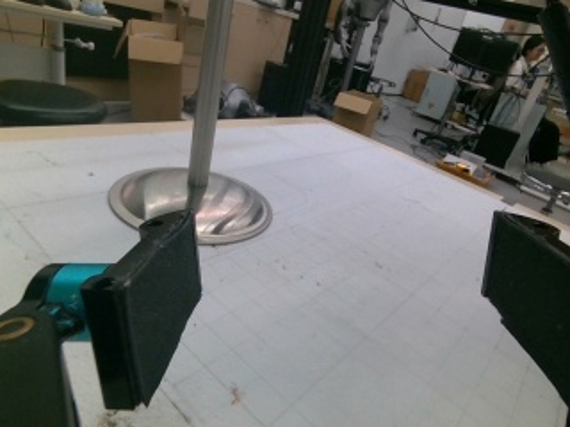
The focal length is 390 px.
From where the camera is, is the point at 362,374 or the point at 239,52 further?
the point at 239,52

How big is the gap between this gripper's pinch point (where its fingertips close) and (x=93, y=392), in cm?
15.1

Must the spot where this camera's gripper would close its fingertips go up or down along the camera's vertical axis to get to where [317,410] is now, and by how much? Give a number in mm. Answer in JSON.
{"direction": "down", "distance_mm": 97}

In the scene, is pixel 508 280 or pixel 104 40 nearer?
pixel 508 280

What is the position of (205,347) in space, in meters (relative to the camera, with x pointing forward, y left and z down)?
(0.224, 0.045, 0.077)

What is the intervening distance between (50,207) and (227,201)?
143 millimetres

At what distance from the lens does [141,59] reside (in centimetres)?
204.2

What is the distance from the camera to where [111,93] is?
2.268m

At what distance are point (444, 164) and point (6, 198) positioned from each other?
2.813m

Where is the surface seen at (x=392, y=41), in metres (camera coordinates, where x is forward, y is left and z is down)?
(3.762, -1.069, -1.702)

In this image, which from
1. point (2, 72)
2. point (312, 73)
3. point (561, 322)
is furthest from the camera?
point (2, 72)

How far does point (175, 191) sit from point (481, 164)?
3.094 metres

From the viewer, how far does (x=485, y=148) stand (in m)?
3.124

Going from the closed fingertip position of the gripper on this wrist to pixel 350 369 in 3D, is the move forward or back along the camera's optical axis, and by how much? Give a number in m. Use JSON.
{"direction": "forward", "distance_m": 0.119}

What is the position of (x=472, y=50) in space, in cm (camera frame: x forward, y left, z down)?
(285.2, -143.0, -124.0)

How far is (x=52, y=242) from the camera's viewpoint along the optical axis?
0.277 m

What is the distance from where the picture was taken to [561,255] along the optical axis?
0.073 metres

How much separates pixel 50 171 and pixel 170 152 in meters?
0.134

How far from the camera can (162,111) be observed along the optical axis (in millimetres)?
2269

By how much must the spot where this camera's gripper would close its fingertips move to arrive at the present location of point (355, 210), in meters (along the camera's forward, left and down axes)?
(0.325, -0.065, -0.010)

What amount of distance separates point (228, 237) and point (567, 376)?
0.905 feet

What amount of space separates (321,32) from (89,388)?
1582 millimetres

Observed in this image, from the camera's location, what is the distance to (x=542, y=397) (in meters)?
0.244

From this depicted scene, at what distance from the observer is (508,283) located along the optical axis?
0.296ft

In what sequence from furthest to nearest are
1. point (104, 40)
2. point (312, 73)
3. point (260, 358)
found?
point (104, 40)
point (312, 73)
point (260, 358)

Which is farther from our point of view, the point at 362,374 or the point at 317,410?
the point at 362,374

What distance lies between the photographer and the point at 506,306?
91 millimetres
